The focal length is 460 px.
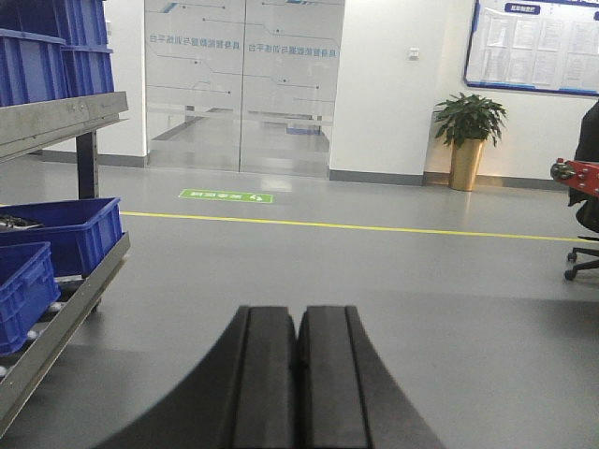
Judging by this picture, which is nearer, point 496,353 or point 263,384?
point 263,384

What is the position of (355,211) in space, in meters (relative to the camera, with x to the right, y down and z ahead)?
(0.518, 0.054, 3.604)

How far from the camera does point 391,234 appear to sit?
3.159m

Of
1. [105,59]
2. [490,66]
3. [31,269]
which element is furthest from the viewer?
[490,66]

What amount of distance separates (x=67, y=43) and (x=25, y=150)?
480mm

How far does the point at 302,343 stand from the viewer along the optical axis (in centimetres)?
9.9

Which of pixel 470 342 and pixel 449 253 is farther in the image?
pixel 449 253

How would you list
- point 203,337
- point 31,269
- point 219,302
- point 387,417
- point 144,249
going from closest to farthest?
point 387,417, point 31,269, point 203,337, point 219,302, point 144,249

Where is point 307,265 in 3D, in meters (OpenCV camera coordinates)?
(0.101, 0.336, 2.550)

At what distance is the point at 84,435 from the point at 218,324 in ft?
2.219

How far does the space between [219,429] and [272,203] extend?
361.0 cm

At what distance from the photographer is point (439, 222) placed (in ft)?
11.463

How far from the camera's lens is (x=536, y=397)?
1608 millimetres

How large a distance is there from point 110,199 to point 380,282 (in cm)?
140.6

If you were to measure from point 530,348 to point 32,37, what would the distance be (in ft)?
6.689

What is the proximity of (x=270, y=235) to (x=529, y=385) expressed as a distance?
170.6 cm

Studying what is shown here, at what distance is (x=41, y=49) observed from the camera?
1.099 metres

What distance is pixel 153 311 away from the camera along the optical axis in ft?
6.458

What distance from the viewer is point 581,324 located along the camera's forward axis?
212.6 centimetres

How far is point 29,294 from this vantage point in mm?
1158

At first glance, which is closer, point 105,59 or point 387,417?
point 387,417

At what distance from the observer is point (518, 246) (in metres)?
3.085

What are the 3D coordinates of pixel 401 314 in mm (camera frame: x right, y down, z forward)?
(509, 502, 2099)
